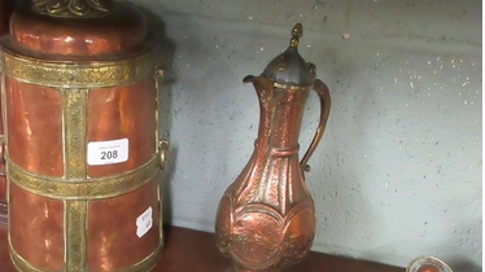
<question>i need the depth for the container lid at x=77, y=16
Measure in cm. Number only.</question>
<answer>90.8</answer>
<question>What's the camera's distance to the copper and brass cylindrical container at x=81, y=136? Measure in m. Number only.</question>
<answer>0.922</answer>
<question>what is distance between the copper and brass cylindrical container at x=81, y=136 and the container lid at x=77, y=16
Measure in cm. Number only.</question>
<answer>10.9</answer>
